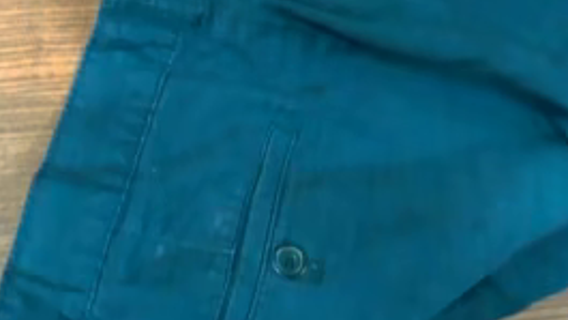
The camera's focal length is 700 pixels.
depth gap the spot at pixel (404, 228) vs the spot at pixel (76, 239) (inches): 2
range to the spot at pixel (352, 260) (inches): 13
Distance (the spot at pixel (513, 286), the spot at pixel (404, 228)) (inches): 3
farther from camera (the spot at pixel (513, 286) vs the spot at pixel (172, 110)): spot at pixel (513, 286)
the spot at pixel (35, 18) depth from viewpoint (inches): 12
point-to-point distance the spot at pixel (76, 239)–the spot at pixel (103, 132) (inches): 2
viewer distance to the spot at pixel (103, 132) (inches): 12
